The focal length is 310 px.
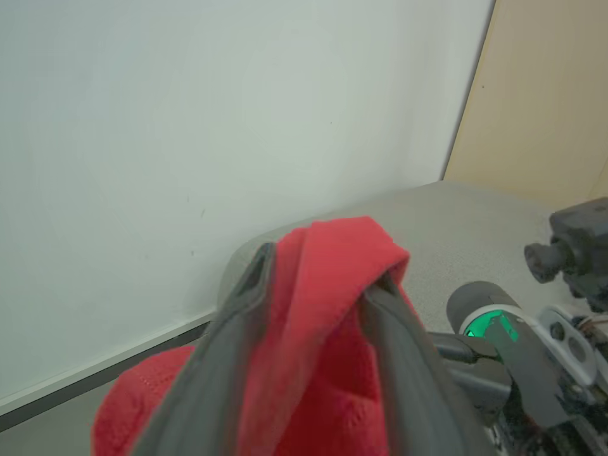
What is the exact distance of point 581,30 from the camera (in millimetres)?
864

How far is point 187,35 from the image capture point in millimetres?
537

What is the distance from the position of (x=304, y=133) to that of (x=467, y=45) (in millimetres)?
918

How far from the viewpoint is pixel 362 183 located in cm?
108.3

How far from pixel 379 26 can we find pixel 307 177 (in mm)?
456

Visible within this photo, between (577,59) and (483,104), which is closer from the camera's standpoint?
(577,59)

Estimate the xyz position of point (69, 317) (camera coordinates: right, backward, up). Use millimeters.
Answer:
(-433, -556, -166)

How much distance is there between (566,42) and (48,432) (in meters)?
1.69

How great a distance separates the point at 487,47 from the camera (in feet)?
3.66

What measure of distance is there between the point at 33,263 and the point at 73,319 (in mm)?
135

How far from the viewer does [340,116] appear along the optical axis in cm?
87.9

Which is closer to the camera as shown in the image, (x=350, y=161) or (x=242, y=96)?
(x=242, y=96)

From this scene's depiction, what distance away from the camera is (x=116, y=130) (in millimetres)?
513

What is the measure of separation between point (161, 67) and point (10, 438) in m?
0.72

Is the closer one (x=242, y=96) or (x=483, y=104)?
(x=242, y=96)

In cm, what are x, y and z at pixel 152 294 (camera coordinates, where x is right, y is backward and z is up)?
(-32.8, -66.3, -14.6)

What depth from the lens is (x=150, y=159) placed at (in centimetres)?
56.7

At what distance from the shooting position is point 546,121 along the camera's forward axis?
993 millimetres

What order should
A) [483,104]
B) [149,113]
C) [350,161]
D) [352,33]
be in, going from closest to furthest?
[149,113], [352,33], [350,161], [483,104]

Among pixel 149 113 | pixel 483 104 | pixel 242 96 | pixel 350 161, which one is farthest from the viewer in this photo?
pixel 483 104

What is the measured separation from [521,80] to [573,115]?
21.2 centimetres

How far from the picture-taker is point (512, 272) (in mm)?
589

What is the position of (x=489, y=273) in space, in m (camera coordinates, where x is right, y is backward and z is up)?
(0.363, -0.575, -0.088)
